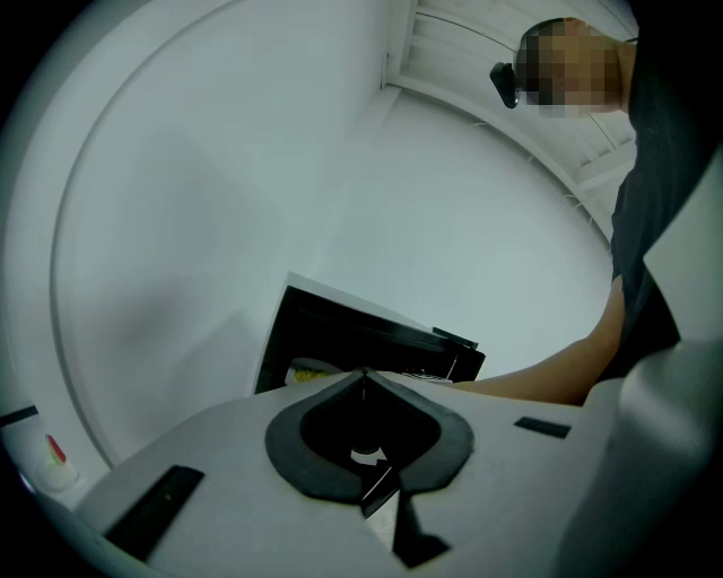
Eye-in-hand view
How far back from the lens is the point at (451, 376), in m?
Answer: 0.328 m.
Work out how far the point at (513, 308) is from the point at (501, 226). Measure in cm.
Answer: 59.0 cm.
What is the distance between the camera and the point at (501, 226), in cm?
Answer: 96.9 cm.
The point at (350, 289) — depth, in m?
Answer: 0.981 m.
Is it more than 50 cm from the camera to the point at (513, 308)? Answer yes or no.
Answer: Yes.
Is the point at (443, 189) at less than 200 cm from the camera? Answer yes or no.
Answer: Yes.
